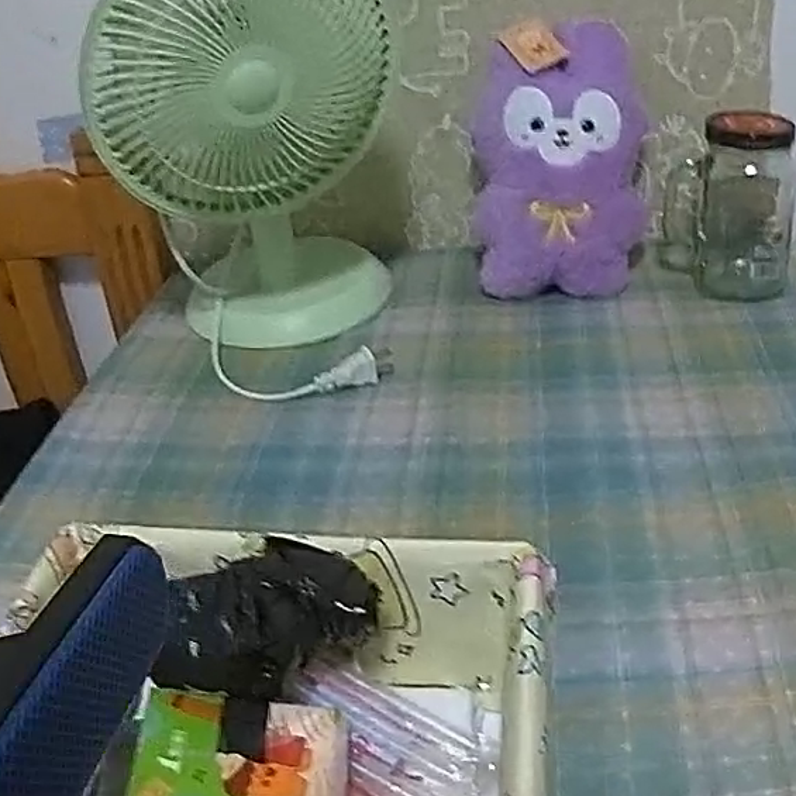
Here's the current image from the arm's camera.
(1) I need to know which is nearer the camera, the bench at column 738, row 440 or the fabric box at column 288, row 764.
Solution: the fabric box
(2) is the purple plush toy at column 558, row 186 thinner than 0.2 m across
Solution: yes
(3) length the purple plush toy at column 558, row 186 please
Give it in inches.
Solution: 8.4 in
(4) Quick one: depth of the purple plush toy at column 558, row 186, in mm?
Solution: 659 mm
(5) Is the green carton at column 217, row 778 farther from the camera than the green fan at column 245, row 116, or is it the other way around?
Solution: the green fan
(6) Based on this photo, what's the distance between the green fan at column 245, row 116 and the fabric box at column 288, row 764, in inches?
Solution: 15.4 in
